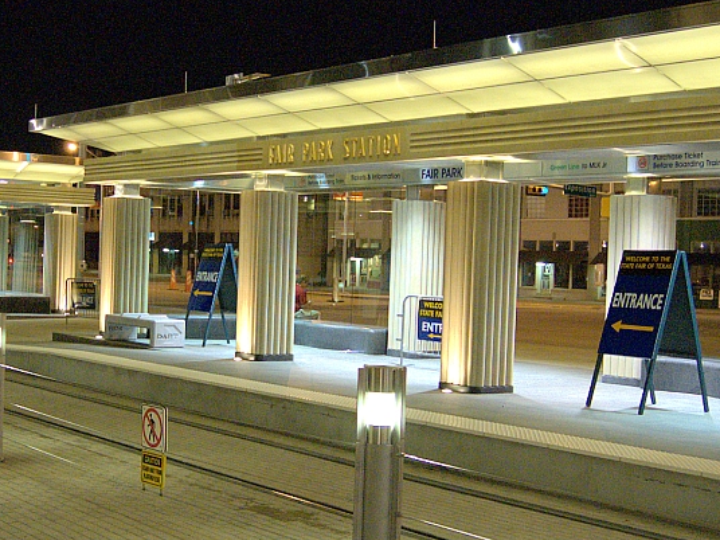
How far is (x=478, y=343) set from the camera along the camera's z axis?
16.0 metres

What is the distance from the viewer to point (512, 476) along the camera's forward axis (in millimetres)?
11395

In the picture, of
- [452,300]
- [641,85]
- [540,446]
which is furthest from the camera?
[452,300]

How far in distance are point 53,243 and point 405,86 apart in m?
20.5

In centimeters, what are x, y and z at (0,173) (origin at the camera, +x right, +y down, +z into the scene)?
(-1011, -271, 3173)

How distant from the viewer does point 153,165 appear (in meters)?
21.9

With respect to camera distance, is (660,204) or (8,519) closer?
(8,519)

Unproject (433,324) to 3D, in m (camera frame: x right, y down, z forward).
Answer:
(1.26, 0.95, 20.34)

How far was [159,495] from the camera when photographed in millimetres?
9871

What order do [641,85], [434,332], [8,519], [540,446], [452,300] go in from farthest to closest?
[434,332], [452,300], [641,85], [540,446], [8,519]

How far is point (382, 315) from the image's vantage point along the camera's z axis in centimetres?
2266

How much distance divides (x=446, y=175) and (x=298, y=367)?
12.8 feet

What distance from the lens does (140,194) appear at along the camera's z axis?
77.6 feet

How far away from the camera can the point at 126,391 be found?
55.9 ft

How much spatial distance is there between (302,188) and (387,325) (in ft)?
11.2

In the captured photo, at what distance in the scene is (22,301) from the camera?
110 feet

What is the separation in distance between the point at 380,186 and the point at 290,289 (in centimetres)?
235

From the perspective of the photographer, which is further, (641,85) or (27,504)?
(641,85)

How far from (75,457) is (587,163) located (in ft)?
29.0

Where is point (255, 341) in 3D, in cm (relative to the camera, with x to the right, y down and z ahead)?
(-178, 123, 1965)

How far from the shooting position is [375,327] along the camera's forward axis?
22.7 meters

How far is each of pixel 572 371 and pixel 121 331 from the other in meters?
8.55
